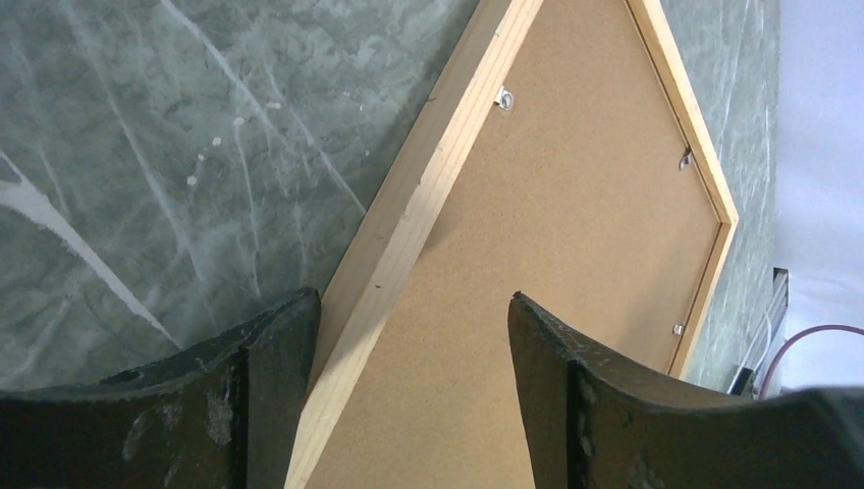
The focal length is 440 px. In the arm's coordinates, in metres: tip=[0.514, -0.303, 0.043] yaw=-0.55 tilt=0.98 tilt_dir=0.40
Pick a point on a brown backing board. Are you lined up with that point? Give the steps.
Brown backing board: at (577, 221)
Going straight down, the gripper lands at: (395, 293)
Offset right in the image: about 0.134 m
Offset up in the image: about 0.019 m
Image right, in the arm's axes = (cos(yaw), sin(yaw)) = (cos(-0.55), sin(-0.55)) = (0.853, -0.523)
Image up, in the arm's axes = (-sin(yaw), cos(yaw)) = (0.523, 0.853)
Move = offset right * image right + offset up * image up = 0.134 * (0.853, -0.523) + 0.019 * (0.523, 0.853) = (0.124, -0.054) m
New position = tip + move = (0.514, -0.303) + (0.124, -0.054) = (0.638, -0.357) m
Length of the move = sqrt(0.124^2 + (-0.054)^2) = 0.135 m
Lined up (within 0.02 m)? 0.135 >= 0.02, so no
